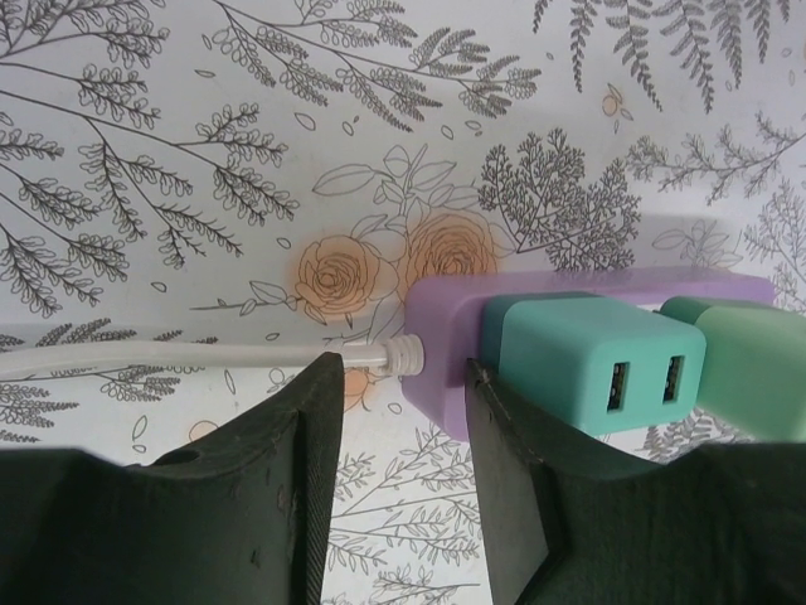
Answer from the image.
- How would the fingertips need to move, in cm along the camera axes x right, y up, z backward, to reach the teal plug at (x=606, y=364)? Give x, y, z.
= 4.6, 0.5, 3.8
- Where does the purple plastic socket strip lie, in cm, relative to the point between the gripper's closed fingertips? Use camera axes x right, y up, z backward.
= 1.3, 1.8, -0.2
